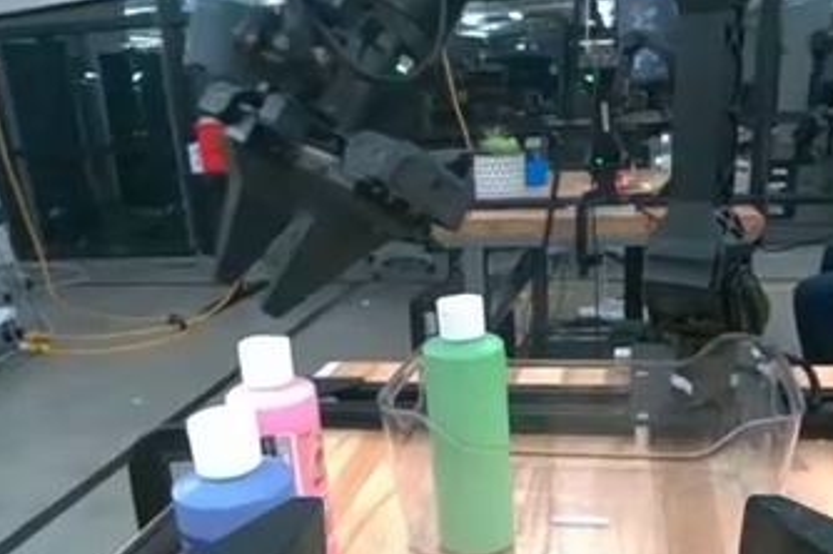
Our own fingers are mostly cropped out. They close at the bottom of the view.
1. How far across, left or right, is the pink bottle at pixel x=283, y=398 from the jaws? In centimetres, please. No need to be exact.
11 left
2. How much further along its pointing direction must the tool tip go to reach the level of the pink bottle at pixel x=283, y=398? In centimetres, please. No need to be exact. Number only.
30
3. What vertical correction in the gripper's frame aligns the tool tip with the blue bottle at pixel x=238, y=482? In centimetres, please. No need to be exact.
9 down
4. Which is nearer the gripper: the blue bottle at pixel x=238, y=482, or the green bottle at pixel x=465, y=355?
blue bottle
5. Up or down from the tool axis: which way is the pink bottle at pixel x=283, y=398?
down
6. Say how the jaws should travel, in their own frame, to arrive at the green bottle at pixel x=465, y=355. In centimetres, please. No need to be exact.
2 left, 8 down, 35 forward
